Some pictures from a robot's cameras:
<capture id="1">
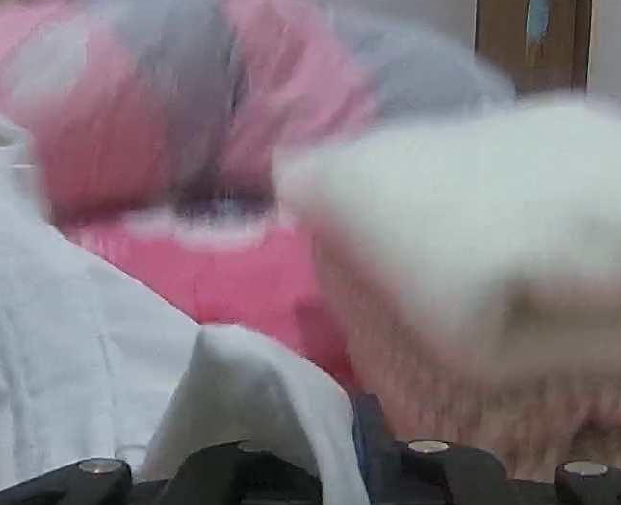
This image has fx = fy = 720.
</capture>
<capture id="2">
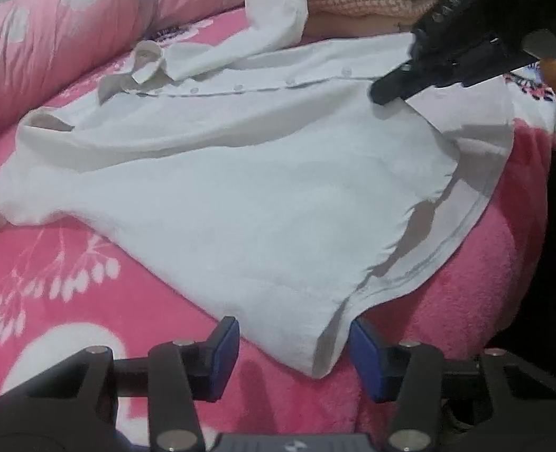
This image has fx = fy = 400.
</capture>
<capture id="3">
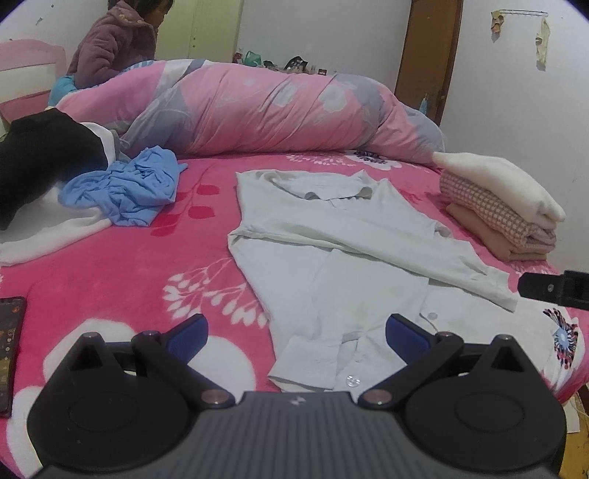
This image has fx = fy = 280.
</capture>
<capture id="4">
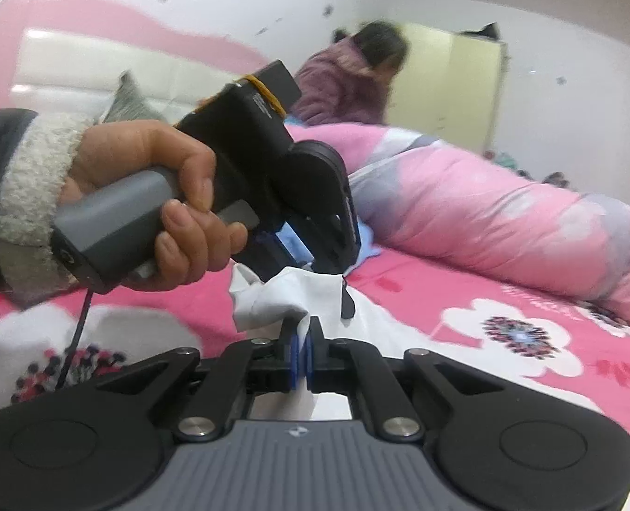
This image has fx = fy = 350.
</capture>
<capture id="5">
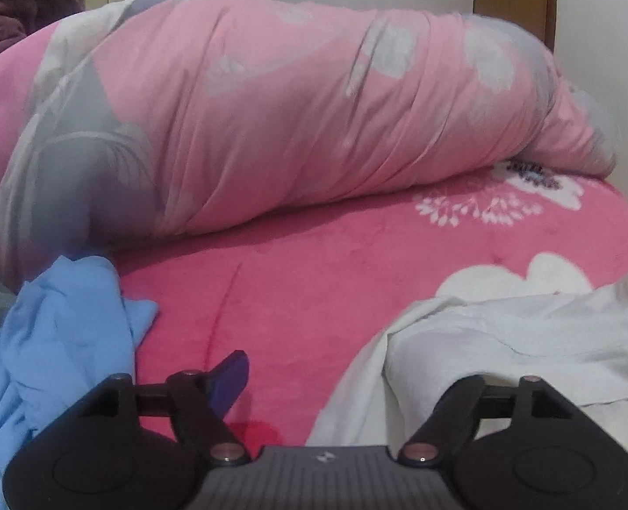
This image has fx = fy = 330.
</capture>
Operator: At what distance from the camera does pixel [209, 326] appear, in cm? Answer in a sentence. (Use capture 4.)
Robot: From where the picture was taken, pixel [209, 326] is about 32.1cm away.
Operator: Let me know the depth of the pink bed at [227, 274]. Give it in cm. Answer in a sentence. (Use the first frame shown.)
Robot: The distance between the lens and the pink bed at [227, 274] is 64.8cm.
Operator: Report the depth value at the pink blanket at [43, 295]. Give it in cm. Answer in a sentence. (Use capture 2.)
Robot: Measured from the camera, the pink blanket at [43, 295] is 23.7cm away.
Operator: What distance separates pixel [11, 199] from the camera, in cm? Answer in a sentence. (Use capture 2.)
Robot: The z-distance from the camera to pixel [11, 199] is 33.2cm.
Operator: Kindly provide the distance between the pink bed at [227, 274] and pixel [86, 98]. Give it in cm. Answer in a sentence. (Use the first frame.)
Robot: The real-world distance between the pink bed at [227, 274] and pixel [86, 98] is approximately 24.0cm.
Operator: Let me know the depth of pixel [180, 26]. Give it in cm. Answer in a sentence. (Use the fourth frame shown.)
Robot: The distance from the camera to pixel [180, 26] is 118.4cm.
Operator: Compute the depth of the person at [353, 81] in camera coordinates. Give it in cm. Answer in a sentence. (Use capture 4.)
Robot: The z-distance from the camera to the person at [353, 81] is 101.2cm.
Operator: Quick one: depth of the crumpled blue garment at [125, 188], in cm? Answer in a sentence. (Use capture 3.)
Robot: Seen from the camera, the crumpled blue garment at [125, 188] lies at a depth of 36.5cm.
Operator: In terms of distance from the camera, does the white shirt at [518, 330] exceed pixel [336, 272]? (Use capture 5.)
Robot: Nope
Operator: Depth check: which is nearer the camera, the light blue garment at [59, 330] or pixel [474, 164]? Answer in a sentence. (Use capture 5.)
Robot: Between the light blue garment at [59, 330] and pixel [474, 164], the one closer to the camera is the light blue garment at [59, 330].
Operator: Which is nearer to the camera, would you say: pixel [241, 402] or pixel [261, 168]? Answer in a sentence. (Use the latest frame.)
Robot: Of pixel [241, 402] and pixel [261, 168], nearest the camera position is pixel [241, 402].
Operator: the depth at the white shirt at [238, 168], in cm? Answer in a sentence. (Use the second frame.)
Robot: Along the camera's viewing axis, the white shirt at [238, 168] is 29.1cm out.
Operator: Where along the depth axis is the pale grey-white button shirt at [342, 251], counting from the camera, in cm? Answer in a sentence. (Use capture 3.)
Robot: Seen from the camera, the pale grey-white button shirt at [342, 251] lies at a depth of 37.1cm.
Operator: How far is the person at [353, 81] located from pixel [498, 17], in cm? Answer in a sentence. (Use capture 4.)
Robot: Taking depth into account, the person at [353, 81] and pixel [498, 17] are 211.0cm apart.
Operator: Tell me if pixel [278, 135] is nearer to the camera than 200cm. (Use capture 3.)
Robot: Yep
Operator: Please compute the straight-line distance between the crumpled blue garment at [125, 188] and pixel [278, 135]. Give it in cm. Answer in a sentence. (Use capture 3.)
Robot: The Euclidean distance from the crumpled blue garment at [125, 188] to pixel [278, 135] measures 43.6cm.
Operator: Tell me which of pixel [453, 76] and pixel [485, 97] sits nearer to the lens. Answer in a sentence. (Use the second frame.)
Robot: In the comparison between pixel [453, 76] and pixel [485, 97], the closer to the camera is pixel [453, 76].
